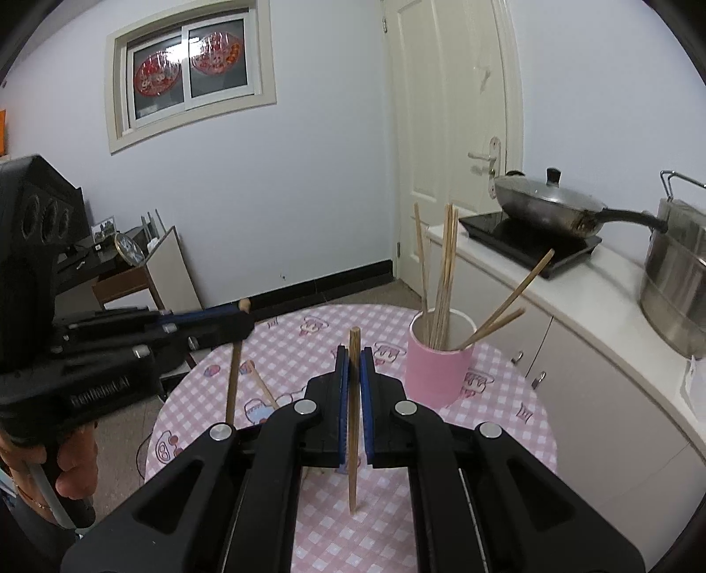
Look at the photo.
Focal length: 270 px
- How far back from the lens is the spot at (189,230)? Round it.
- I'd estimate 5 feet.
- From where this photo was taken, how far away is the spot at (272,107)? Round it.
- 4 feet.
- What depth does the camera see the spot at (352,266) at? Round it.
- Close to 6 feet.
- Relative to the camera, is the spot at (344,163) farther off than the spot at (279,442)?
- Yes
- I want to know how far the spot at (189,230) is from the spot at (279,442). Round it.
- Around 5 feet.
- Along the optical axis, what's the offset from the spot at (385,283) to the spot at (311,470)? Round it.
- Estimated -6 feet.
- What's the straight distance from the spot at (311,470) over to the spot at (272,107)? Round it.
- Just about 5 feet.
